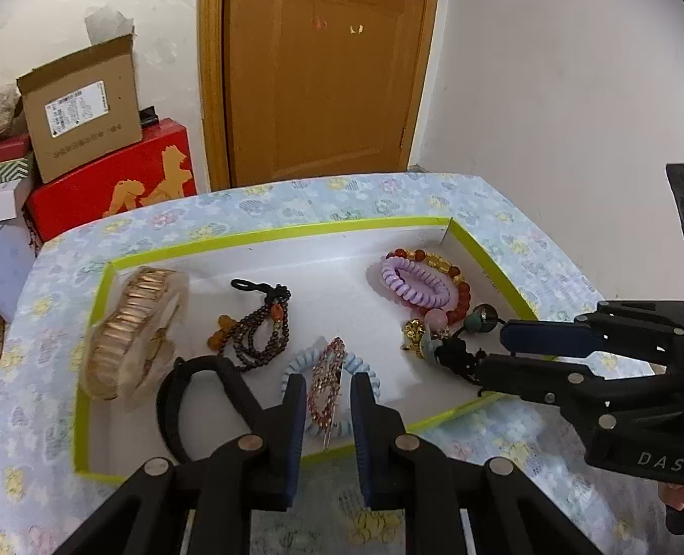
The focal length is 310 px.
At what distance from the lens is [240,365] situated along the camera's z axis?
16.7 cm

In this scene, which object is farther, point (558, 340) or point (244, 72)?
point (244, 72)

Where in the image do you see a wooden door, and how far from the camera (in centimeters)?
[321, 66], 80.1 centimeters

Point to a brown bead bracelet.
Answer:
(260,332)

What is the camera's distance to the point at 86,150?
428mm

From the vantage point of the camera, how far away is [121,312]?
13.1 cm

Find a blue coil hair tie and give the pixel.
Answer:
(361, 367)

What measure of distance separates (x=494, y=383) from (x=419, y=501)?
0.295 feet

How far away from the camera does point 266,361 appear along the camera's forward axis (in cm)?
16.7

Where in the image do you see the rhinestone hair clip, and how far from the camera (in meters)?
(325, 385), 0.149 meters

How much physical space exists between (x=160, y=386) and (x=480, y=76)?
4.538 feet

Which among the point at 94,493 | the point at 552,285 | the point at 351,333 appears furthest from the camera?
the point at 552,285

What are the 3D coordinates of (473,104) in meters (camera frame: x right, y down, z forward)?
(0.551, -0.725, 1.065)

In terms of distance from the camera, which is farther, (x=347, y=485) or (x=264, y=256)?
(x=264, y=256)

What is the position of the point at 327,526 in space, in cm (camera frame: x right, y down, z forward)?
(-0.5, 11.6, 11.1)

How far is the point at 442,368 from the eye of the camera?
18.1cm

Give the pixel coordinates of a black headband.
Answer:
[179,400]

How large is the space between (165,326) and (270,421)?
0.333 feet

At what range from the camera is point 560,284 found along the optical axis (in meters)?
0.264

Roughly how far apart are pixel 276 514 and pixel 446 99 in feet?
4.803

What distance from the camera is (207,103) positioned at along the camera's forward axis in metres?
0.678

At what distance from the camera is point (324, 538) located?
0.106 meters
